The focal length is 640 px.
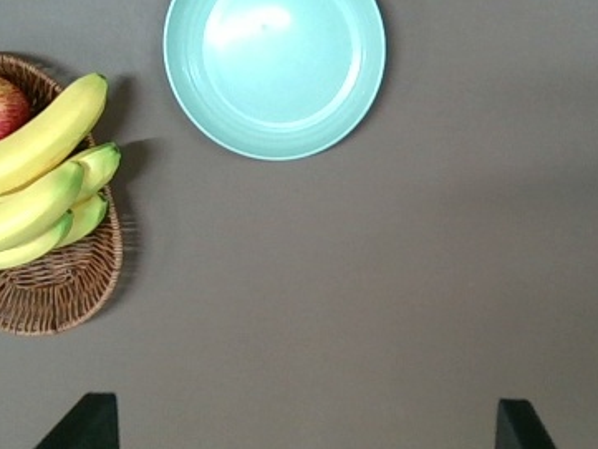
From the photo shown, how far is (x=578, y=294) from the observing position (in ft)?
2.057

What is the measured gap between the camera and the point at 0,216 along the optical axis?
21.65 inches

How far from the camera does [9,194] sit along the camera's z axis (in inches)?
22.30

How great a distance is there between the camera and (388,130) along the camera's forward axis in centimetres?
60.0

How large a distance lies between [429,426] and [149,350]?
30.7 centimetres

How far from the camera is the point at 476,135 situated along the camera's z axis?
59.2 centimetres

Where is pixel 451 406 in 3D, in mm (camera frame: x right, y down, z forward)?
(162, 192, 678)

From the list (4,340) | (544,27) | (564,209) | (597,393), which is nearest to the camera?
(544,27)

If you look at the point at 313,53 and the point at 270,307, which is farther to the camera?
the point at 270,307

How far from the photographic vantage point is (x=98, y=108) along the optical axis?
1.864ft

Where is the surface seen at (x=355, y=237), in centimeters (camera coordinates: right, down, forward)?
(5.6, 1.3, 63.4)

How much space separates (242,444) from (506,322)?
313 millimetres

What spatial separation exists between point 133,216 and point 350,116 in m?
0.240

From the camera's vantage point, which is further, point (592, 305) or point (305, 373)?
point (305, 373)

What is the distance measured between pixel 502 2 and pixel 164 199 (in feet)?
1.216

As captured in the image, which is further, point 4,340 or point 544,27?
point 4,340

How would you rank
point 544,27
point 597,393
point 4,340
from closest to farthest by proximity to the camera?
point 544,27 < point 597,393 < point 4,340

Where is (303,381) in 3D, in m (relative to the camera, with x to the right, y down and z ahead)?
(0.006, 0.165, 0.687)

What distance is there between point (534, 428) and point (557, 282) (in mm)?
537

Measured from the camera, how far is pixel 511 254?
0.622 meters

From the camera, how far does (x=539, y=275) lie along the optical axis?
2.053 ft

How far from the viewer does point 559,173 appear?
0.594m

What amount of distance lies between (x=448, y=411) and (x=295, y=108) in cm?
35.6
